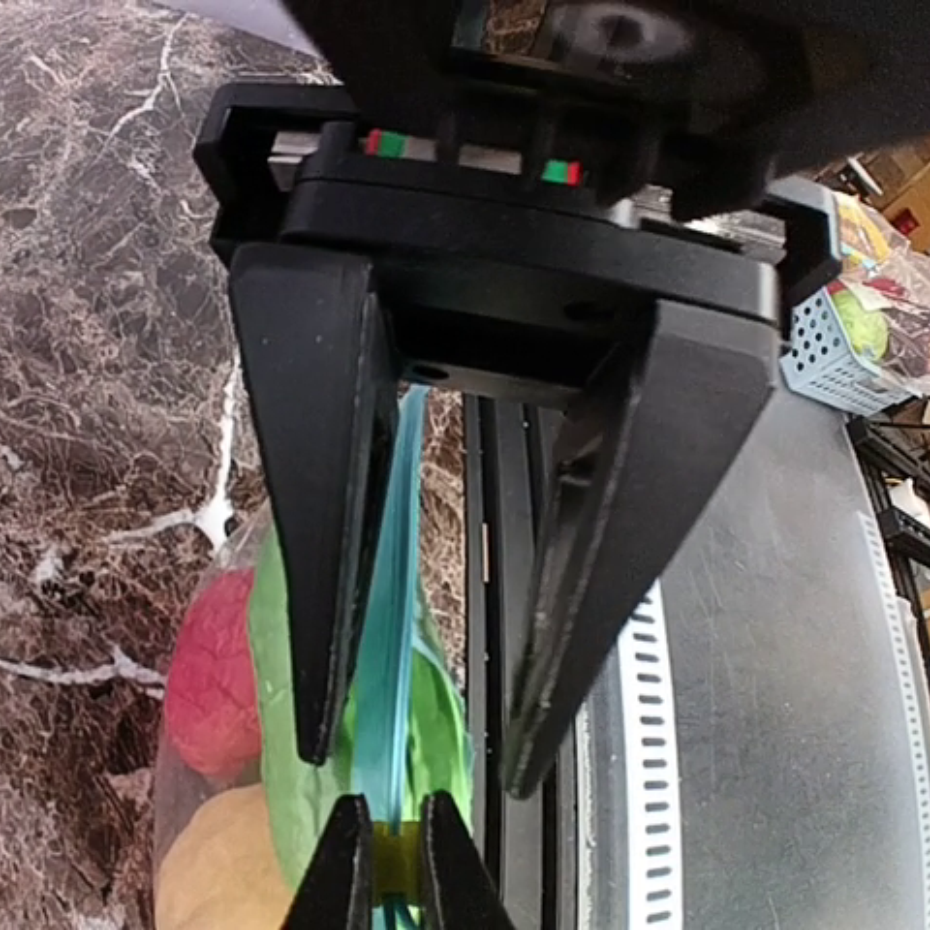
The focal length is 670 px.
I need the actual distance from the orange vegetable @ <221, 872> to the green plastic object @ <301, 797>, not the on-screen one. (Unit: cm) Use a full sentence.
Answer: Taking depth into account, the orange vegetable @ <221, 872> and the green plastic object @ <301, 797> are 3.3 cm apart.
